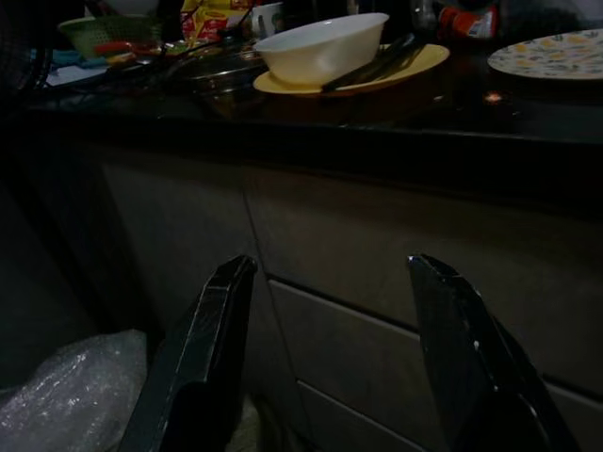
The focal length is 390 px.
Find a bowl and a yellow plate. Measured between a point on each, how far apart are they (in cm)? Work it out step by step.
Bowl: at (313, 54), depth ≈ 38.4 cm
Yellow plate: at (431, 56), depth ≈ 41.4 cm
Difference in the image plane ≈ 13.0 cm
Depth difference = 41.4 - 38.4 = 3.0 cm
Total distance = sqrt(difference in the image plane^2 + depth difference^2) = sqrt(13.0^2 + 3.0^2) = 13.3 cm
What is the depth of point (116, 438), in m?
0.587
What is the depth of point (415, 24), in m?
0.597
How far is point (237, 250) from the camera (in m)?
0.552
